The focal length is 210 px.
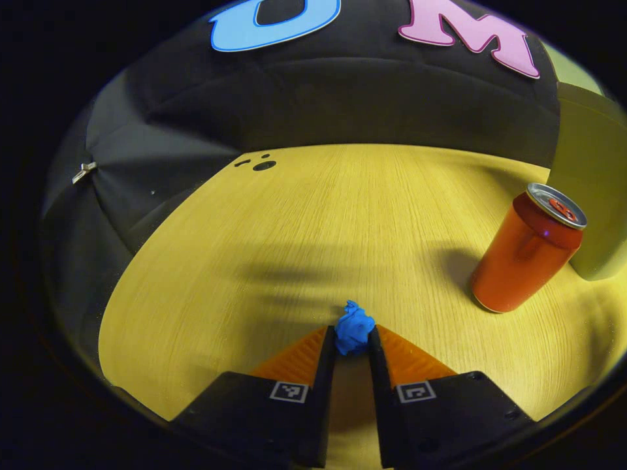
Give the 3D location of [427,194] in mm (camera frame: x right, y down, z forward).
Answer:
(169, -71, 276)

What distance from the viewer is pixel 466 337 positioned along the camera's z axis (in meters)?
0.12

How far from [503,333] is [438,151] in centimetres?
47.9

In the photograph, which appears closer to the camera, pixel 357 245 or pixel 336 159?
pixel 357 245

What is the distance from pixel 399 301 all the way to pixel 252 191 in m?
0.31

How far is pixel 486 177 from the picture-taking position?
1.000 feet

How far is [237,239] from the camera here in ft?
0.84

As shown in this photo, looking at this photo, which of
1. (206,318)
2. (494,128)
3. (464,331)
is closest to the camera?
(464,331)

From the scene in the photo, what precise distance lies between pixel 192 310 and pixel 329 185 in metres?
0.28

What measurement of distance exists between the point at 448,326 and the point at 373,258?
106 mm

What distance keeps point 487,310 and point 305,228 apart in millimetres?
223

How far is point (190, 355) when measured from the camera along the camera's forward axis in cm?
14.0

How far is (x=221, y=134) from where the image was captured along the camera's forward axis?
46.1cm

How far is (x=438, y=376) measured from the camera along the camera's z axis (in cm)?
6.2

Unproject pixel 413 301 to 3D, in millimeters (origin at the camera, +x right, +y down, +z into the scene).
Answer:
(84, 65, 156)

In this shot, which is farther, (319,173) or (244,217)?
(319,173)

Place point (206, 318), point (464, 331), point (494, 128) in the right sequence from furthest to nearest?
point (494, 128), point (206, 318), point (464, 331)

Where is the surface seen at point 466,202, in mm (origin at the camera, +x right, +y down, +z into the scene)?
(226, -59, 250)

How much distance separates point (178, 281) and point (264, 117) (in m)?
0.43

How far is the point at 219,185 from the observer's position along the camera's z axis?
41.1 centimetres

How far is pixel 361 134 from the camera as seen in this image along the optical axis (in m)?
0.43

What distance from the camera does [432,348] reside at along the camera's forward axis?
0.12 metres

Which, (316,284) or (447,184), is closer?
(316,284)
